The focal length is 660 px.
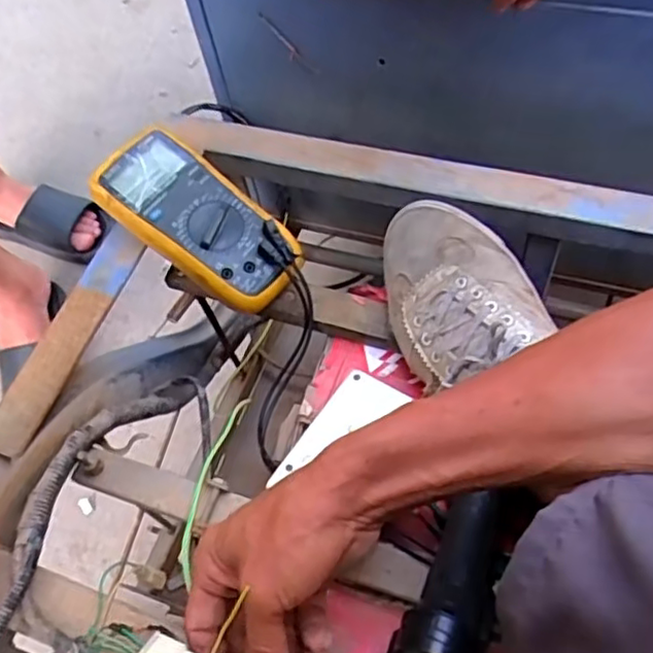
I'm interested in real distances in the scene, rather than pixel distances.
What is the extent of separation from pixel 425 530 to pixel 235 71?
0.451m

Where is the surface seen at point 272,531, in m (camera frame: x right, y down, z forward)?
(-0.028, 0.108, 0.349)

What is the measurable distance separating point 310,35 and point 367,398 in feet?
1.025

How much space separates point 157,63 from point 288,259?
94.3 cm

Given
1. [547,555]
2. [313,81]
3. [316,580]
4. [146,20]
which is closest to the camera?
[547,555]

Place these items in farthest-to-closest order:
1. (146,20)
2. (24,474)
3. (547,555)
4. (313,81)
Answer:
(146,20) → (313,81) → (24,474) → (547,555)

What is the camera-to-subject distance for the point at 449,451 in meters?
0.339

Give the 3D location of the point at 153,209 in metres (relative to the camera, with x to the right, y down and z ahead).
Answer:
(-0.138, -0.094, 0.532)

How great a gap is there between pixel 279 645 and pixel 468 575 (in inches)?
4.76

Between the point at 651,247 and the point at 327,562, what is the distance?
1.183 feet

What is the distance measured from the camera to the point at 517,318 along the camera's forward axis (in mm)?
448

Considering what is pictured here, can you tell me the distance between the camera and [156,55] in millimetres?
1309

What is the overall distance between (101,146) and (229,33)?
67.1 centimetres

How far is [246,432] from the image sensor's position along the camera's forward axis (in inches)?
28.79

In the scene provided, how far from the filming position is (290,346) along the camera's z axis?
2.480 ft

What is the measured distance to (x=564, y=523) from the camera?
11.75 inches

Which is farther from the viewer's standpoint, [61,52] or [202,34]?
[61,52]

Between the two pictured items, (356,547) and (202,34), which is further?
(202,34)

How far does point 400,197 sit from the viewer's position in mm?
577

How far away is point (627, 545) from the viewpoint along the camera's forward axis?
0.250 meters

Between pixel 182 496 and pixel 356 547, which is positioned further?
pixel 182 496

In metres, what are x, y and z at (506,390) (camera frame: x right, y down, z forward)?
(0.091, 0.033, 0.337)

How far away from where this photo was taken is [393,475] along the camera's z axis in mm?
349
